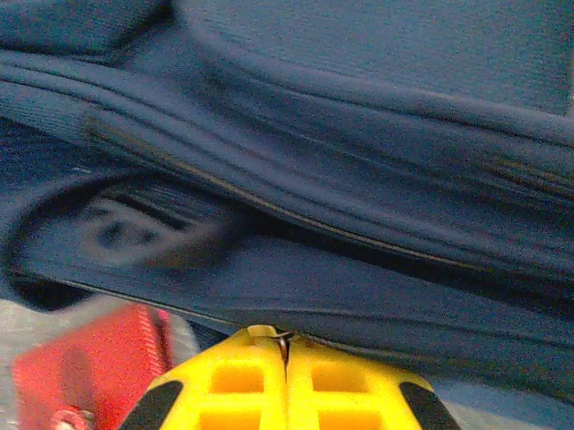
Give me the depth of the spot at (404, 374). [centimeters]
6.6 centimeters
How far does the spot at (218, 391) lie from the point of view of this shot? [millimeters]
68 millimeters
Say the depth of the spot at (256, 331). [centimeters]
8.0 centimeters
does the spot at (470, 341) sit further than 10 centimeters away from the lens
no
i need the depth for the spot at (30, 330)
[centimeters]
24.0 centimeters
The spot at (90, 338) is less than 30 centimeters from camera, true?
yes
